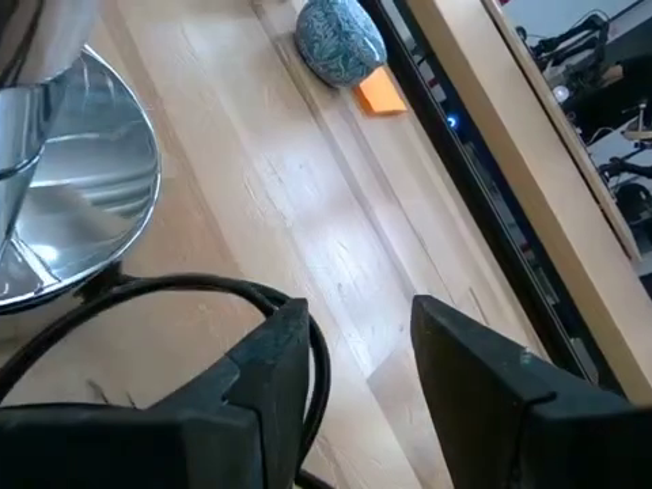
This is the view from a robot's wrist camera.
Input: How much farther off is the surface at (374, 462) than the surface at (279, 368)? Answer in a sentence.
Output: Taking the surface at (279, 368) as the reference, the surface at (374, 462) is farther away by 103 mm.
Input: If I'm looking through this camera, how far away is the surface at (557, 318)? Answer in a sentence.
Output: The distance from the camera to the surface at (557, 318) is 414 mm.
Input: Estimate depth: the surface at (91, 42). Answer in a sentence.
Output: The surface at (91, 42) has a depth from the camera of 164 mm.
Input: hey which is further back, the surface at (18, 319) or the surface at (616, 283)
Answer in a sentence.
Output: When the surface at (18, 319) and the surface at (616, 283) are compared by camera distance, the farther is the surface at (616, 283).
Input: How far back from the lens is the surface at (382, 382)? Answer in a sentence.
Output: The distance between the camera and the surface at (382, 382) comes out to 201 mm.
Input: What is the distance between the surface at (279, 368) and the surface at (91, 42), measured point to point? Answer in a sentence.
Output: The real-world distance between the surface at (279, 368) and the surface at (91, 42) is approximately 156 mm.
Input: What's the straight distance from the surface at (557, 318) over to the surface at (616, 283)? Answer in a sentence.
Output: The surface at (557, 318) and the surface at (616, 283) sit about 243 mm from each other.
